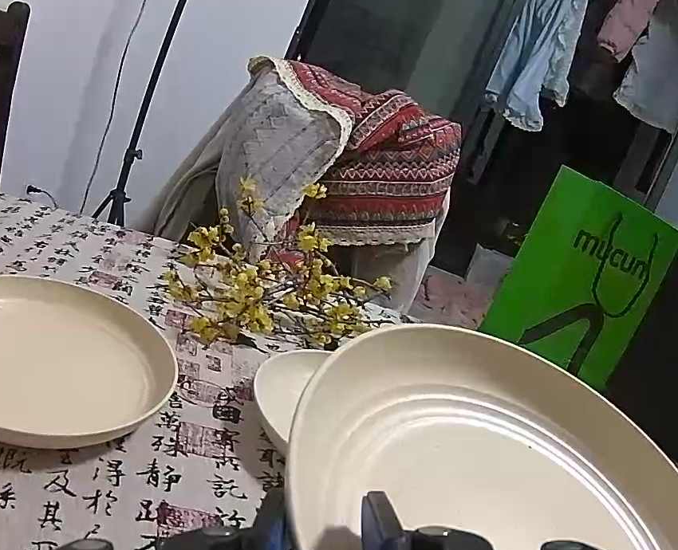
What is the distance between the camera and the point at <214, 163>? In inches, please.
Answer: 49.6 in.
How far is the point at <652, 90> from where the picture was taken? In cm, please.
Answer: 287.7 cm.
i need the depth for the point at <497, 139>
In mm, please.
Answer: 2968 mm.
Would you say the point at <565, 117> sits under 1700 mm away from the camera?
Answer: No.
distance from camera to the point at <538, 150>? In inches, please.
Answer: 134.9 in.
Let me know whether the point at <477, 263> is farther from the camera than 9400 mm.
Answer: No.
